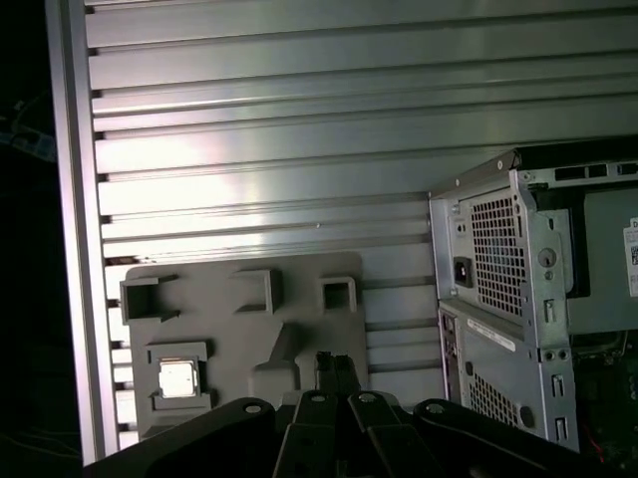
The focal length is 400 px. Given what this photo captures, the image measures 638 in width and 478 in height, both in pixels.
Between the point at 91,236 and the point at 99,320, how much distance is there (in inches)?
3.15

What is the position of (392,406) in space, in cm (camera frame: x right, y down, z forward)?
(2.1, 4.5, 11.1)

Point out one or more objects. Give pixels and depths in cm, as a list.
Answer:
- cpu (176, 379): 35.3 cm

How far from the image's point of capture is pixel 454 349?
326 millimetres

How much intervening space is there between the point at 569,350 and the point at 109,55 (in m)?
0.437

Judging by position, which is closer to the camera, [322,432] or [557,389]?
[322,432]

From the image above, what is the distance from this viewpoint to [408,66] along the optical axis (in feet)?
1.201

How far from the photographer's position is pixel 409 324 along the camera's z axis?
369 mm

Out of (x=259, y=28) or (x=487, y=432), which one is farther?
(x=259, y=28)

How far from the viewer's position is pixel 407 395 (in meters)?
0.369

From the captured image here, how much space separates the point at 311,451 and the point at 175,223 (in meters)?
0.324

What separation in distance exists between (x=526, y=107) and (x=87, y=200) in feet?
1.386

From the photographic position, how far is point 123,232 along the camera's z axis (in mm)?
373

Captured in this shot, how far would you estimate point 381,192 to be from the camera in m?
0.368

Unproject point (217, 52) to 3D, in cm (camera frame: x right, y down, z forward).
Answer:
(-9.3, -18.3, 36.9)

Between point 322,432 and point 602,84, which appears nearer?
point 322,432

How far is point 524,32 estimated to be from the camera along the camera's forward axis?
0.363 m

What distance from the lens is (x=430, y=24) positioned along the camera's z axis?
365 millimetres
